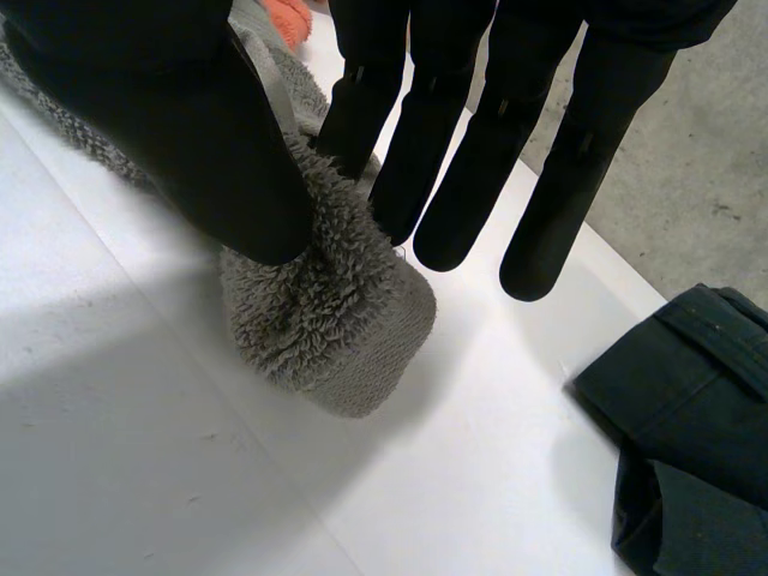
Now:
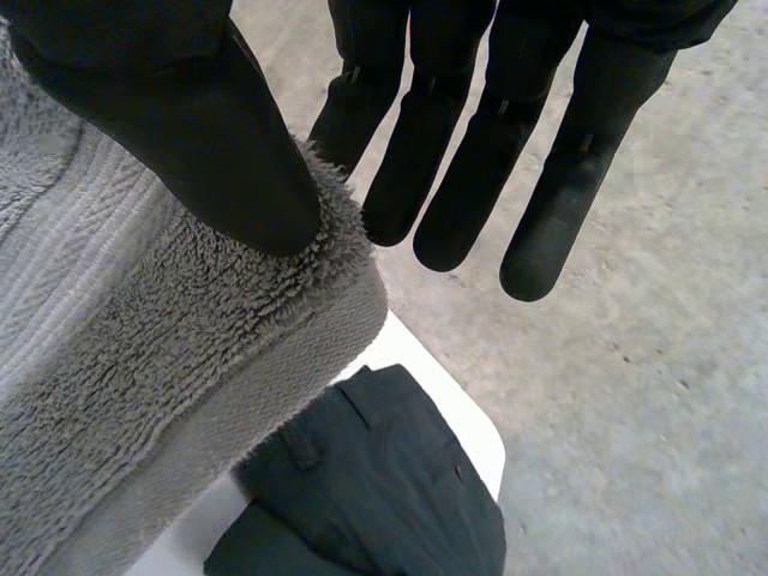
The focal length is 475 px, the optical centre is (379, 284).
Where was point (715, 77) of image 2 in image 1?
out of view
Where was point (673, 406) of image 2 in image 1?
out of view
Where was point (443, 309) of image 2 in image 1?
[704, 252]
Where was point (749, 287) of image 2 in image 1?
out of view
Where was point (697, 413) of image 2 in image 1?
out of view
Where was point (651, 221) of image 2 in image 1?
out of view
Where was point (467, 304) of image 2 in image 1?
[744, 243]
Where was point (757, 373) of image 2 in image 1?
out of view
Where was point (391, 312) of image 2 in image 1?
[625, 261]
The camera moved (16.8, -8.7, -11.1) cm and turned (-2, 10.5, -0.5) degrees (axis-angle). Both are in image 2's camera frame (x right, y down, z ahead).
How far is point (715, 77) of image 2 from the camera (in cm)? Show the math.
Same point in image 1: out of view, so can't triangulate
Depth ≈ 50.4 cm
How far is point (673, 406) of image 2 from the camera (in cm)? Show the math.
Same point in image 1: out of view, so can't triangulate
Depth ≈ 61.3 cm
